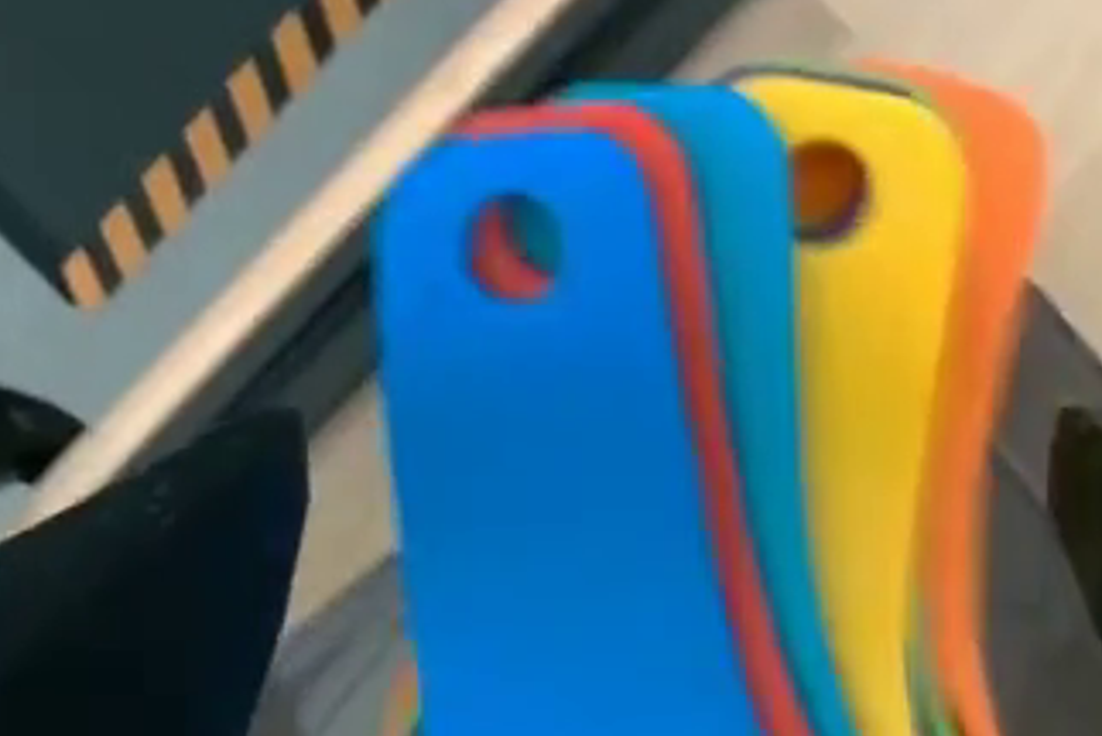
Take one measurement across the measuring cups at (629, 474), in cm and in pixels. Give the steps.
Actual size ~ 6.4 cm
Edge pixels: (391, 474), (987, 474)
Size in pixels = 987 - 391 = 596 px
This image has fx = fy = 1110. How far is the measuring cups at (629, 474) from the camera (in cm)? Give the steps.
Distance from the camera = focal length * actual size / size in pixels = 1110 * 6.4 / 596 = 11.9 cm
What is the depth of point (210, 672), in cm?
8.4
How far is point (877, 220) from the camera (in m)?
0.109
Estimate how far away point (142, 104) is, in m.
1.077
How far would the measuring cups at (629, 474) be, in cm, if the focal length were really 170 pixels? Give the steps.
Distance from the camera = focal length * actual size / size in pixels = 170 * 6.4 / 596 = 1.8 cm
